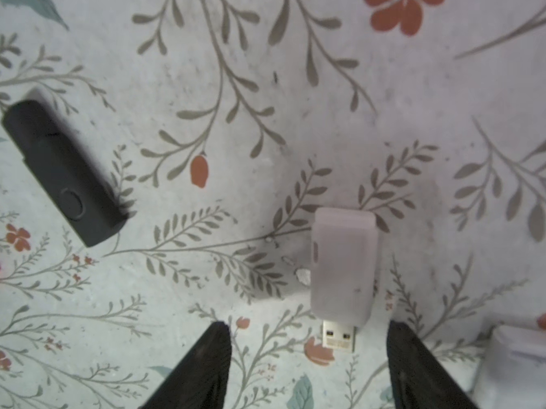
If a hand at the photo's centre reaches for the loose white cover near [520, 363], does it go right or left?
right
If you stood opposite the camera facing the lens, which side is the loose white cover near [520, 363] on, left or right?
left
